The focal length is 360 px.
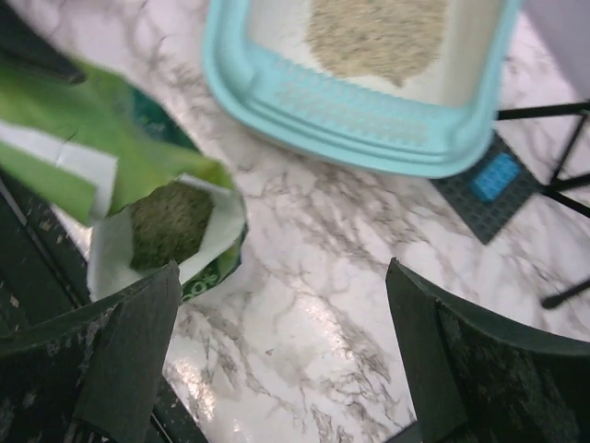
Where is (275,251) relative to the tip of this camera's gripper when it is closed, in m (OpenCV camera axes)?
(-0.021, 0.014, 0.287)

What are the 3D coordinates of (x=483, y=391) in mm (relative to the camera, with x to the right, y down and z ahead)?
(38, 34, 73)

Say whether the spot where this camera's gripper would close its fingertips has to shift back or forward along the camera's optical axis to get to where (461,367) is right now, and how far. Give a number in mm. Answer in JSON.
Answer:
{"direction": "back", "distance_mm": 66}

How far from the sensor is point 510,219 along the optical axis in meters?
0.491

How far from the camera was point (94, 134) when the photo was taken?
0.542ft

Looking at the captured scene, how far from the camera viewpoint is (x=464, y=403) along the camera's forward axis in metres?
0.081

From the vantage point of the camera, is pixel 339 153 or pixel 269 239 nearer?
pixel 339 153

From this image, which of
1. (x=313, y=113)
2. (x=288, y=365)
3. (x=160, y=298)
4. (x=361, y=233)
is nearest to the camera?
(x=160, y=298)

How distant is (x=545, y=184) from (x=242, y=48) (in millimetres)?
442

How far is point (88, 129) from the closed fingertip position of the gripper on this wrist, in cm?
11.1

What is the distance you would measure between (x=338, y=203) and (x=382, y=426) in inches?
10.89

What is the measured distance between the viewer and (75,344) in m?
0.079

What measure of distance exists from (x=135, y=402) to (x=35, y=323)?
14.19 inches

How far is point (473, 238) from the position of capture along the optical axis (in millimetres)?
488

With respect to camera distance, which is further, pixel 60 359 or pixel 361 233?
pixel 361 233

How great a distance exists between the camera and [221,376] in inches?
16.05

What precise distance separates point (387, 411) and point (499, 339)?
42.5 cm

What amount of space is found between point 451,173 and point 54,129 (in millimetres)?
356

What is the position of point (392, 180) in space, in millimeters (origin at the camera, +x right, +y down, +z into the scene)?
(125, -57, 476)

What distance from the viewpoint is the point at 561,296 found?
466 millimetres

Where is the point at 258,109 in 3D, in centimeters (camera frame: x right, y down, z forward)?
(-3.7, -10.9, 34.8)

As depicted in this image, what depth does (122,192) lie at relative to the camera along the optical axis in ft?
0.531

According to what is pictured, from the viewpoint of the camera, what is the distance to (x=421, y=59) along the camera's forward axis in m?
0.500

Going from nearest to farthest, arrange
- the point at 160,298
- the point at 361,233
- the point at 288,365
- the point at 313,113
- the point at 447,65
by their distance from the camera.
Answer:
the point at 160,298
the point at 313,113
the point at 288,365
the point at 361,233
the point at 447,65

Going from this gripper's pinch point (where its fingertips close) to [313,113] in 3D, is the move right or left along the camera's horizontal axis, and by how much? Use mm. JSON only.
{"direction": "right", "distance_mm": 22}

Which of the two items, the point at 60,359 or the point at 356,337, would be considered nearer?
the point at 60,359

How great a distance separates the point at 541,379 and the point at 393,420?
1.463 ft
